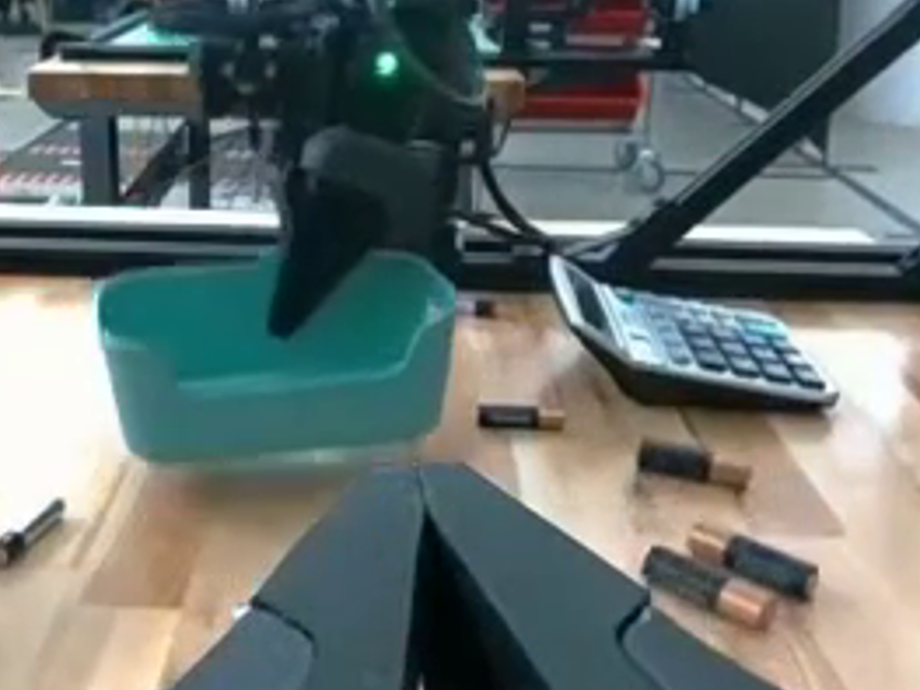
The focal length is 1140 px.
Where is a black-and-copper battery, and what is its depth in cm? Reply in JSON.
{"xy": [683, 576], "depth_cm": 42.7}
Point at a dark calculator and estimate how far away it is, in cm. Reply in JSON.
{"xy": [683, 348], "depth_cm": 59.1}
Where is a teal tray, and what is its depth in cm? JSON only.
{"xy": [232, 394], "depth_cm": 47.5}
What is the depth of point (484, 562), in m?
0.083
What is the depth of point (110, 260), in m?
0.780
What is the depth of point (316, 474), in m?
0.510
